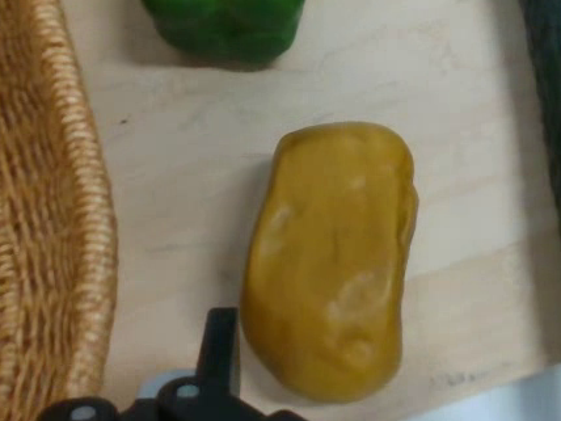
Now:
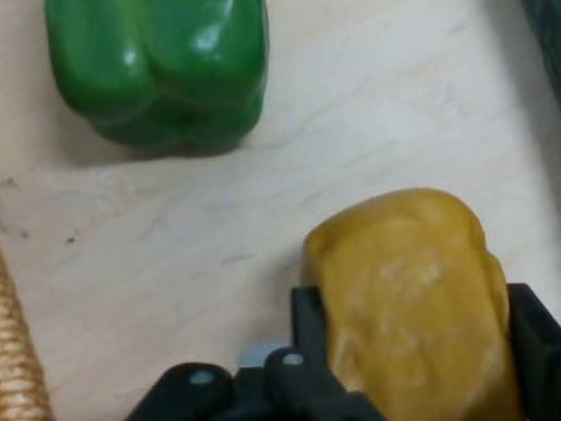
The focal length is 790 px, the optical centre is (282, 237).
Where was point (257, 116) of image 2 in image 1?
[290, 41]
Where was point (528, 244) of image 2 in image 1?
[492, 176]
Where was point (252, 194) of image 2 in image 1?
[276, 107]
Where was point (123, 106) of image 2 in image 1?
[189, 12]
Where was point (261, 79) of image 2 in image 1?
[300, 8]
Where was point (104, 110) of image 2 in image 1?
[172, 13]
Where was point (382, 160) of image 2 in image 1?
[385, 95]
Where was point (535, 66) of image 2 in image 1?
[519, 38]
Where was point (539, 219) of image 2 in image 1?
[503, 158]
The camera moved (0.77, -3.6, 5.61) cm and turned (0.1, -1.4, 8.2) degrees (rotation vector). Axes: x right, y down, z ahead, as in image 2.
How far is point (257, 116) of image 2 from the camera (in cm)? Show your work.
Same point in image 1: (290, 41)
Lens distortion: small
Without the rotation = (290, 41) rotated by (-0.1, 1.4, -8.2) degrees = (281, 42)
Parallax in y = 42 - 116 = -74 px
Pixels from centre = 42 - 237 = -195 px
Depth = (focal length · move down - pixels from centre · move ahead) / parallax = (790 · (-3.6) - (-195) · 5.61) / (-74) = (-2844 - (-1093.95)) / (-74) = -1750.05 / (-74) = 23.6 cm
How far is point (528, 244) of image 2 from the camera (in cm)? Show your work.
Same point in image 1: (492, 176)
Lens distortion: small
Without the rotation = (492, 176) rotated by (-0.1, 1.4, -8.2) degrees = (502, 146)
Parallax in y = 146 - 244 = -98 px
Pixels from centre = 146 - 237 = -91 px
Depth = (focal length · move down - pixels from centre · move ahead) / parallax = (790 · (-3.6) - (-91) · 5.61) / (-98) = (-2844 - (-510.51)) / (-98) = -2333.49 / (-98) = 23.8 cm
